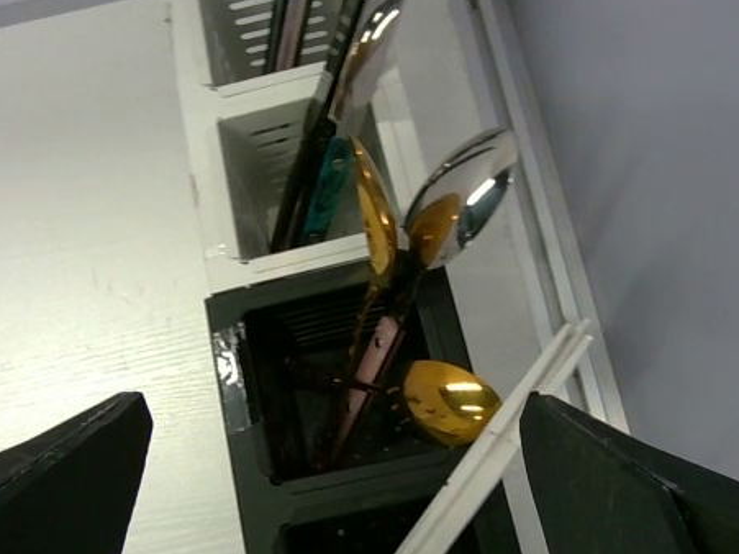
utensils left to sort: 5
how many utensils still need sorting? 5 utensils
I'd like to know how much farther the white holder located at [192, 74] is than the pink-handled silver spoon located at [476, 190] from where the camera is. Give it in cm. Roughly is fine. 7 cm.
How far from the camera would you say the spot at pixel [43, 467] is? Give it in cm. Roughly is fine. 9 cm.
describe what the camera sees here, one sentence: Silver and gold spoons and other utensils stand in white and black compartments on a pale surface, with two dark gripper fingers and a pair of thin white sticks in the foreground.
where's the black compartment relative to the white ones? The black compartment is right next to the white ones, below them in the picture.
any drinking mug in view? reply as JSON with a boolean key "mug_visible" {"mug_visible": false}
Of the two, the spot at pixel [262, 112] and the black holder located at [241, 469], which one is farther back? The spot at pixel [262, 112].
